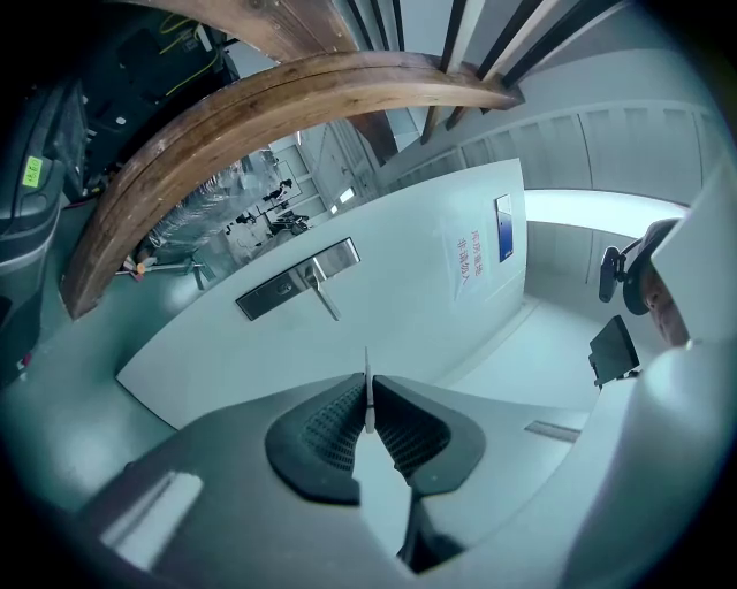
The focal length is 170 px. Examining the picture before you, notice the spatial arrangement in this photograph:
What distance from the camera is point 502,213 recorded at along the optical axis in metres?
0.568

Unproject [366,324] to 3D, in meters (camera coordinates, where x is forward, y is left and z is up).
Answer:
(0.532, 0.002, -0.104)

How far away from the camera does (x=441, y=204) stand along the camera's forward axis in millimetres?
467

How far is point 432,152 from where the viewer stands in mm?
1281

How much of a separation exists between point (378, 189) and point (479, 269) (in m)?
2.605

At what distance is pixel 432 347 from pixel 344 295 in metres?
0.464

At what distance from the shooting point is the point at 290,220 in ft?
11.508

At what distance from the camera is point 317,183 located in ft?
11.974

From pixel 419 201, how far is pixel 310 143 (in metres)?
4.423

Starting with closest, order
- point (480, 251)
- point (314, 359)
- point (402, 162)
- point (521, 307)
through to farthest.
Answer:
point (314, 359), point (480, 251), point (521, 307), point (402, 162)

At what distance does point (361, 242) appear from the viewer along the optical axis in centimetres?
43.3

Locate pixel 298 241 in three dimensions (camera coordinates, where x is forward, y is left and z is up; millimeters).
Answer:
(381, 160, 119)

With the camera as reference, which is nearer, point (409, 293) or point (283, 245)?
point (283, 245)

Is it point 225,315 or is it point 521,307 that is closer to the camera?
point 225,315

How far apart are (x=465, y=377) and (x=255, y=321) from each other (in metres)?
0.928

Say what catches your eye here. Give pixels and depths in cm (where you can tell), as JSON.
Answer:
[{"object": "lock plate", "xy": [297, 280], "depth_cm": 40.6}, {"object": "thin metal key", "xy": [369, 385]}]

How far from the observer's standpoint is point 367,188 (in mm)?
2925

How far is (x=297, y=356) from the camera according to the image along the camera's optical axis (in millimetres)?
490
